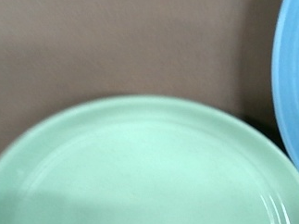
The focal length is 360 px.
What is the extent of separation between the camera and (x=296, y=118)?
18.0cm

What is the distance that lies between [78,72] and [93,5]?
35 mm

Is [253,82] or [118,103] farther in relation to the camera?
[253,82]

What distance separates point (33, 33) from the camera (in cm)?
19.6

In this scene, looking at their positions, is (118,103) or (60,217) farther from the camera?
(60,217)

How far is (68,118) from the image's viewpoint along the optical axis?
0.175 metres

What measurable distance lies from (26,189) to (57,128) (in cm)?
4.8

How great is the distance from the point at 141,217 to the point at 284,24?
0.417 feet

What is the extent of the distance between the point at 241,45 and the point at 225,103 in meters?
0.031

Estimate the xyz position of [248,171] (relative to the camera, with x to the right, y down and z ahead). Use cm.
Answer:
(5.6, 3.4, 19.9)

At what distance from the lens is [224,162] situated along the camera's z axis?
0.199m

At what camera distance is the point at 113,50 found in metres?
0.197

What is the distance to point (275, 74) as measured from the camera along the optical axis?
0.554ft

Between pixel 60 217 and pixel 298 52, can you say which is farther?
pixel 60 217

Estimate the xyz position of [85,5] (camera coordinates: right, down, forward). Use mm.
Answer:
(-33, -55, 193)

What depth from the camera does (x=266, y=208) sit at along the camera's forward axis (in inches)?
7.98

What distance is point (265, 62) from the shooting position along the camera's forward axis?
7.75 inches

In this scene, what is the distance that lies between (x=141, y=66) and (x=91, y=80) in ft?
0.095

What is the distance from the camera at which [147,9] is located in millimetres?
193

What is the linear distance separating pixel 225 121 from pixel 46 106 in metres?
0.098

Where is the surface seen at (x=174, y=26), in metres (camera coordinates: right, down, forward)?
(0.013, -0.044, 0.194)
